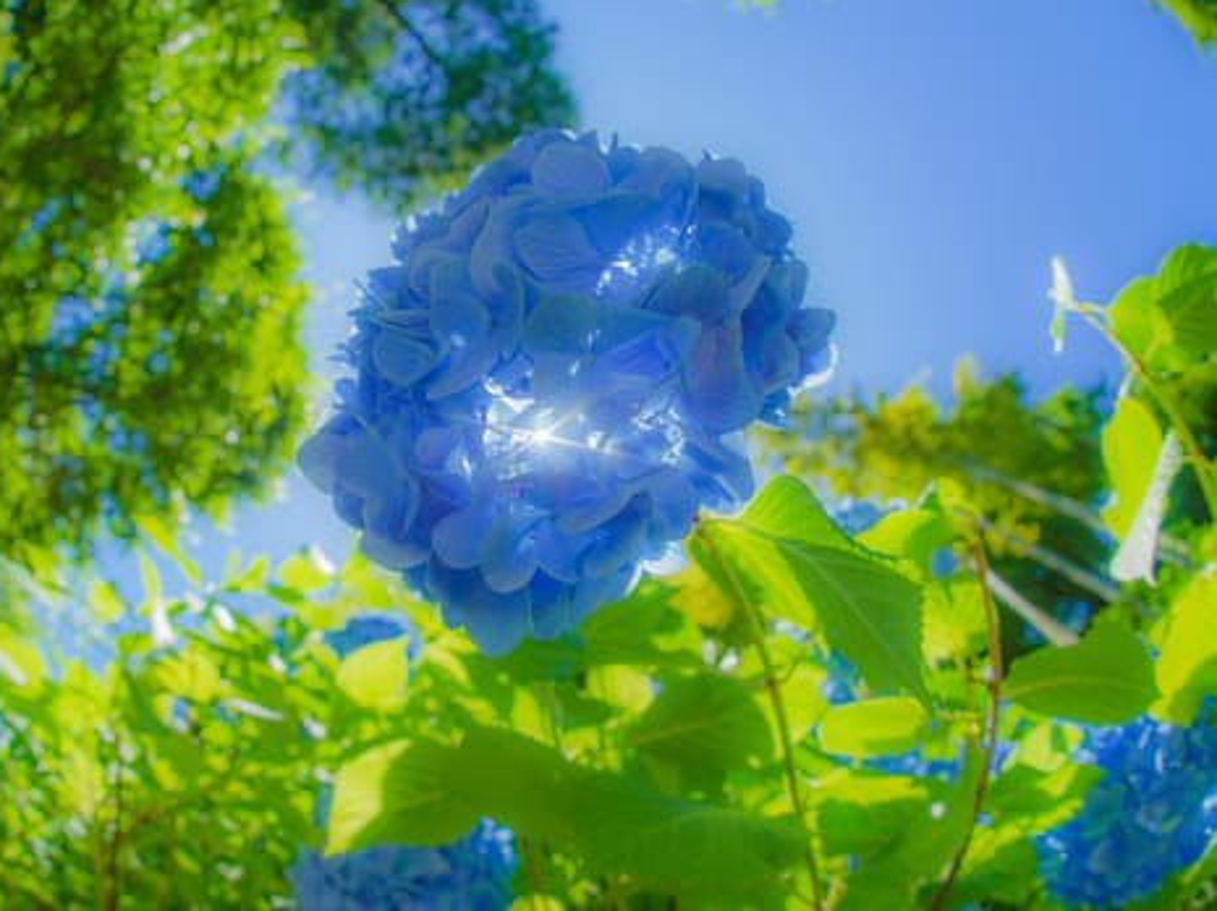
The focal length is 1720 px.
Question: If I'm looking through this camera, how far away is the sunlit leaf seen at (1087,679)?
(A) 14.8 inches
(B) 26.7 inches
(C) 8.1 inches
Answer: B

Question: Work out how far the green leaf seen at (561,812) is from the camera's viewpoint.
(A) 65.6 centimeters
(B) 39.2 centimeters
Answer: A

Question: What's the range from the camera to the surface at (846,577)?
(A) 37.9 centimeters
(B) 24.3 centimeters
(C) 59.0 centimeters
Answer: C

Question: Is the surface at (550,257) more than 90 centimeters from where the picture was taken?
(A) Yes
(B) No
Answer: B

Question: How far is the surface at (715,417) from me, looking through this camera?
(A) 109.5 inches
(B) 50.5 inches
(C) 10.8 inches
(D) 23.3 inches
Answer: D

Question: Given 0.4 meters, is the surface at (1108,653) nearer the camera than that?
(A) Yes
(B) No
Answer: B

